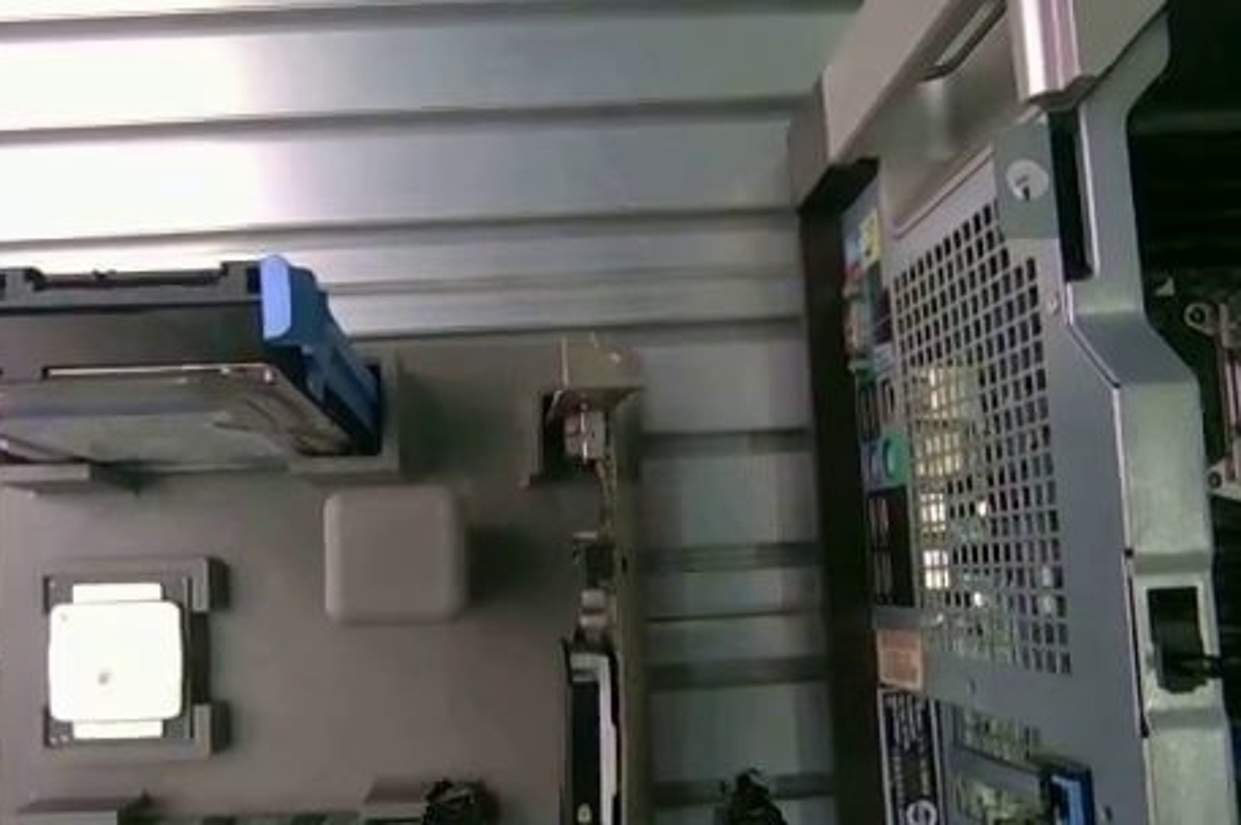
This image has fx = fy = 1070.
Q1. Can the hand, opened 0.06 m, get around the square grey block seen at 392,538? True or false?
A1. True.

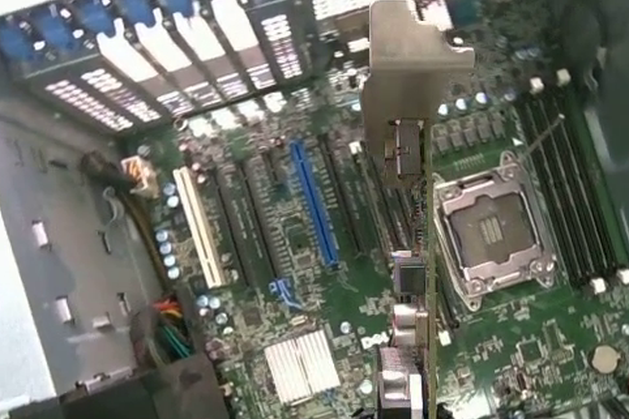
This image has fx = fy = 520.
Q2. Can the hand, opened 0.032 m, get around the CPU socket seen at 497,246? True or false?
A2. False.

